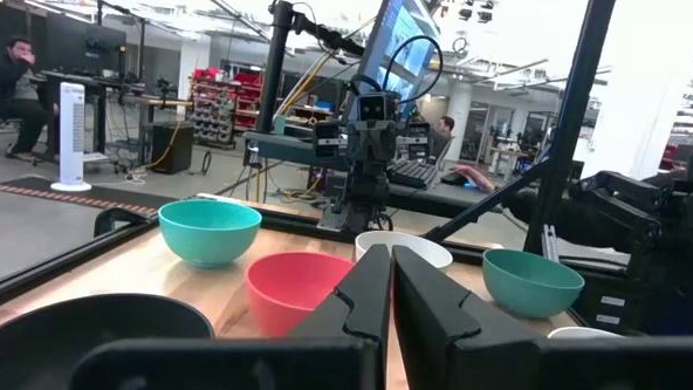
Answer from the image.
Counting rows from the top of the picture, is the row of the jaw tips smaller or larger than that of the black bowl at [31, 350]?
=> The row number is smaller for the jaw tips.
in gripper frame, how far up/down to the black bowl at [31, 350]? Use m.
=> For the arm to point straight at the black bowl at [31, 350], its up/down shift in the end effector's frame is 0.136 m down.
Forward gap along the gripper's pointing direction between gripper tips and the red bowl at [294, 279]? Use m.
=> The red bowl at [294, 279]: 0.257 m.
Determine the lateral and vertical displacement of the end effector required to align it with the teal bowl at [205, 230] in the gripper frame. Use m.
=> The in-plane displacement from the gripper axis to the teal bowl at [205, 230] amounts to 0.180 m left and 0.128 m down.
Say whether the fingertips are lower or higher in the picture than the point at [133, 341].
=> In the picture, the fingertips appear higher than the point at [133, 341].
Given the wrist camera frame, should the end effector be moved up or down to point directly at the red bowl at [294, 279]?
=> It has to go down to point at the red bowl at [294, 279].
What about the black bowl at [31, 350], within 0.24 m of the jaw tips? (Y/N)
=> N
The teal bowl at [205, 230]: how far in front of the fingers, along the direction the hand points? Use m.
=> 0.289 m.
